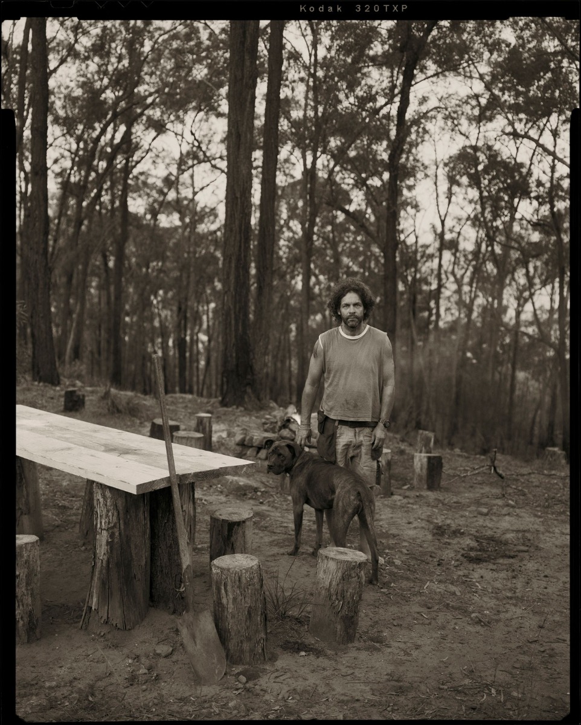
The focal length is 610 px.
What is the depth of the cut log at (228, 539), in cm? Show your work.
Opposite edges: (250, 510), (209, 563)
Actual size ~ 39.9 cm
Apparent size = sqrt((250 - 209)**2 + (563 - 510)**2) = 67 px
Distance = focal length * actual size / apparent size = 610 * 39.9 / 67 = 363.3 cm
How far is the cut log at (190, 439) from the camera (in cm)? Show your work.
Opposite edges: (172, 435), (204, 442)
Actual size ~ 34.5 cm
Apparent size = sqrt((204 - 172)**2 + (442 - 435)**2) = 33 px
Distance = focal length * actual size / apparent size = 610 * 34.5 / 33 = 637.7 cm
